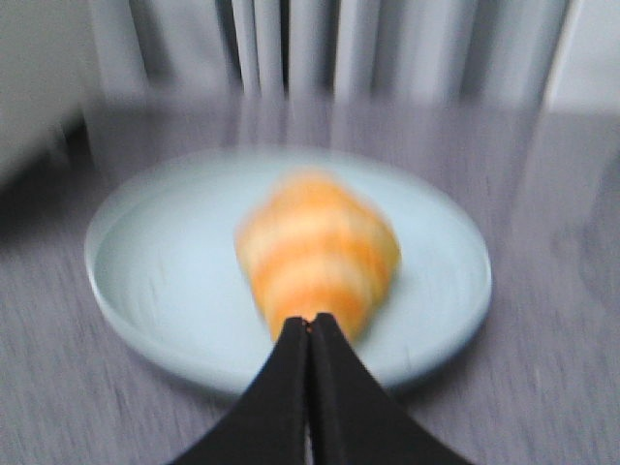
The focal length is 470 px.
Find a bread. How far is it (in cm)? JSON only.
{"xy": [317, 251], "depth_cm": 21.3}
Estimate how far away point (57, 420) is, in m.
0.176
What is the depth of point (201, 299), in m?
0.238
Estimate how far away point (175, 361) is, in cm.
17.3
